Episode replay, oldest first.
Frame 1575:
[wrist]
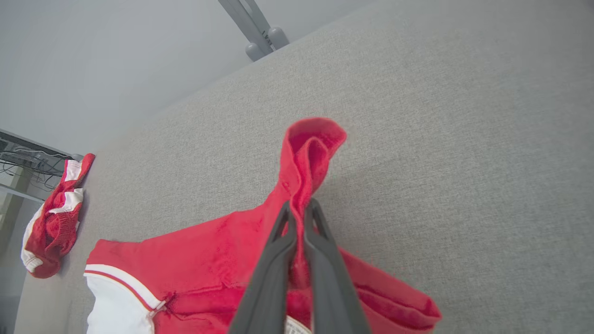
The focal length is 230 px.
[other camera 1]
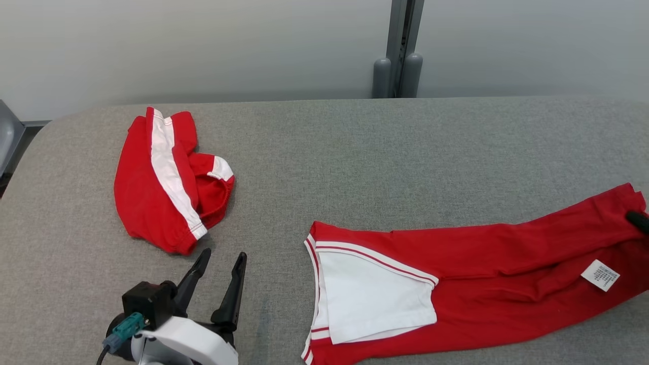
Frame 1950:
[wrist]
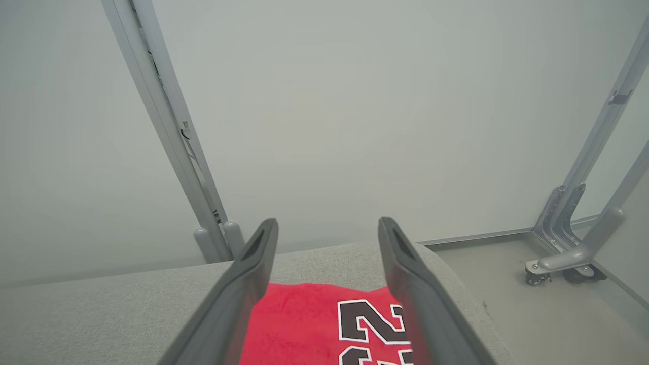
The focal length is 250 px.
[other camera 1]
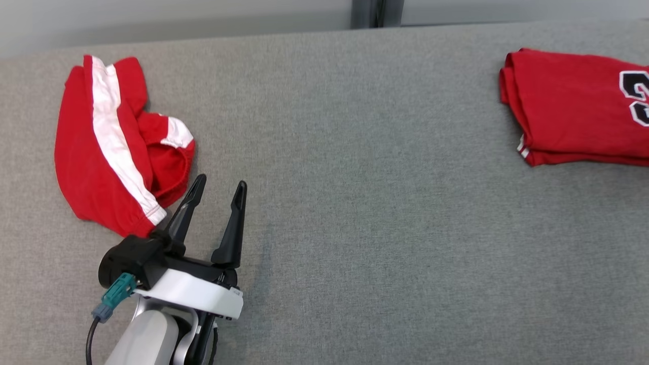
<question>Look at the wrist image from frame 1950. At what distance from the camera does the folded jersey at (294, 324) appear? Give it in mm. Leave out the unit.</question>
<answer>261</answer>
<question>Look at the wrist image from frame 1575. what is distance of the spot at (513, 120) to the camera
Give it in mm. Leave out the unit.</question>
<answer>181</answer>
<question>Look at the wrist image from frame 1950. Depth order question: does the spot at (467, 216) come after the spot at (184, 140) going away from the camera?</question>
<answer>Yes</answer>
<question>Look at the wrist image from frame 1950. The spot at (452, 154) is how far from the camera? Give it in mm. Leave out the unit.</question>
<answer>634</answer>
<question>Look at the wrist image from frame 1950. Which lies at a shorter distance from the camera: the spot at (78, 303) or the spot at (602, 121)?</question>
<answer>spot at (78, 303)</answer>
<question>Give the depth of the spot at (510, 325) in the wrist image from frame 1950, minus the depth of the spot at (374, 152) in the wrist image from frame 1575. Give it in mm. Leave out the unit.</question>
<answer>408</answer>
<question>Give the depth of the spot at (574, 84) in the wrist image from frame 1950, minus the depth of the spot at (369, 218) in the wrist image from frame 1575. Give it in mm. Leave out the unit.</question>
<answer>371</answer>
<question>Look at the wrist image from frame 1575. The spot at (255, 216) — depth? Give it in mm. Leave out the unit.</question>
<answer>225</answer>
